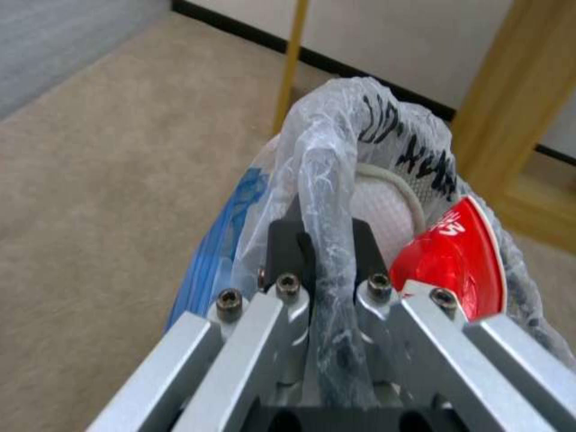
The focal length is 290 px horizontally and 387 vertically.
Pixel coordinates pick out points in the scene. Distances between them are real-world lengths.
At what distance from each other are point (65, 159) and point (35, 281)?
23.0 cm

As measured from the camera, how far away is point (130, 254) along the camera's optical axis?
0.48 metres

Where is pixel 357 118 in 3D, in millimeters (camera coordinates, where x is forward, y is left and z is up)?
(134, -33, 34)

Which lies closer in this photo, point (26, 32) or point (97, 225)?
point (97, 225)

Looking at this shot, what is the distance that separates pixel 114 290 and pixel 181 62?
71.5 cm

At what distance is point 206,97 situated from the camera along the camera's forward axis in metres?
0.87

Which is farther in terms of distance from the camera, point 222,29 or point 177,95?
point 222,29

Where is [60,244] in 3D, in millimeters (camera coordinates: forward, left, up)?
(458, 361, -35)

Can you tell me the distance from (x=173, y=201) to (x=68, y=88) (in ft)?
1.34

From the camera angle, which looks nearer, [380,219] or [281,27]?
[380,219]

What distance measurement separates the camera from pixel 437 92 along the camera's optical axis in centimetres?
129.6

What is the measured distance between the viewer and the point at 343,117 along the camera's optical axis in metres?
0.12

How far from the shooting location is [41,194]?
0.51 metres

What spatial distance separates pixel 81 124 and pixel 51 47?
335 mm

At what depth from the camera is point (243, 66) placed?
1.08 metres

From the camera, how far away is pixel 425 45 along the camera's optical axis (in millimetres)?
1226

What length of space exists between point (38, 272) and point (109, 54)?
643 mm

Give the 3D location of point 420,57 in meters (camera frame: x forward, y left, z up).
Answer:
(1.246, -0.584, 0.513)

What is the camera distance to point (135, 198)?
21.96 inches

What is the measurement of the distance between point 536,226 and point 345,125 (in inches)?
40.32

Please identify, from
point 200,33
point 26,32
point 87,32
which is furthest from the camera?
point 200,33

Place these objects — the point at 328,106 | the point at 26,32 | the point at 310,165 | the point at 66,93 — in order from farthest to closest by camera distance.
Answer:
the point at 26,32 → the point at 66,93 → the point at 328,106 → the point at 310,165

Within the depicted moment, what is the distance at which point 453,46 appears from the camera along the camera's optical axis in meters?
1.22
